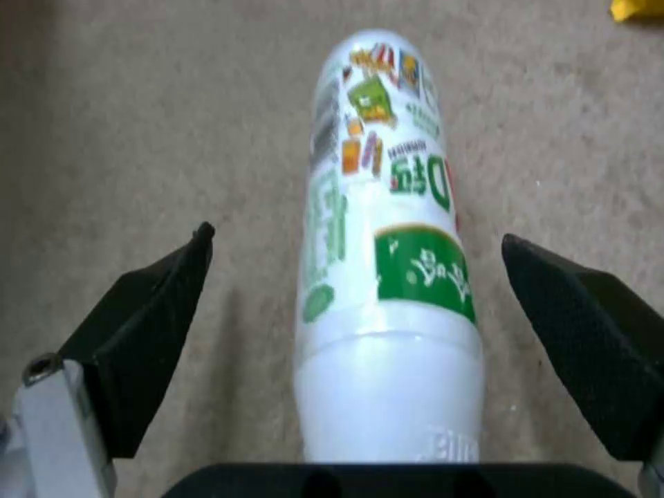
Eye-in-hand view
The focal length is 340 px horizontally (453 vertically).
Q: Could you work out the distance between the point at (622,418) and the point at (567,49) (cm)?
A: 16.8
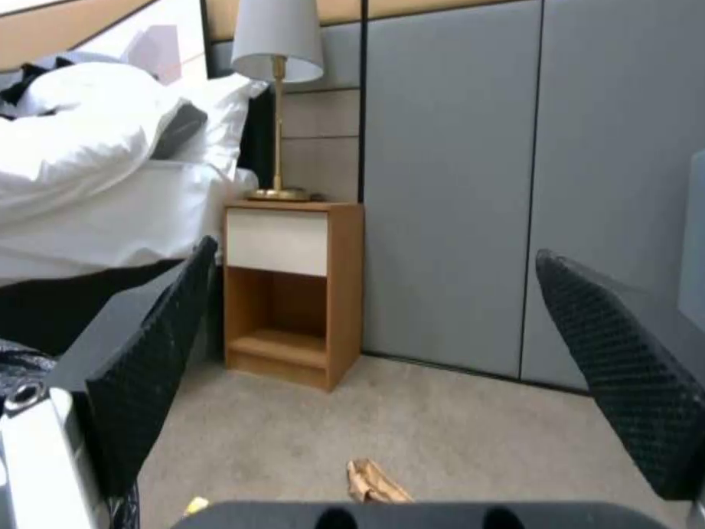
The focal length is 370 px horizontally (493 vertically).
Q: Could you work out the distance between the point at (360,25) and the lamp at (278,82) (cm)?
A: 32.3
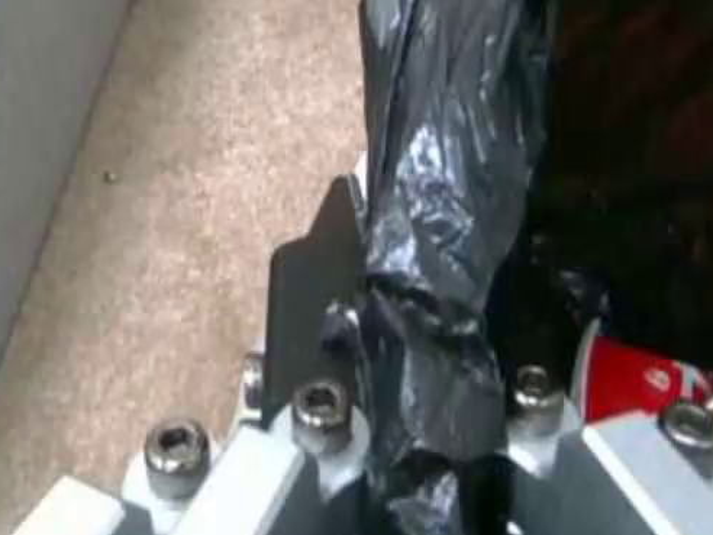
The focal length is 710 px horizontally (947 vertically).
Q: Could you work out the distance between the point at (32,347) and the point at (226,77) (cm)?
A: 24.0
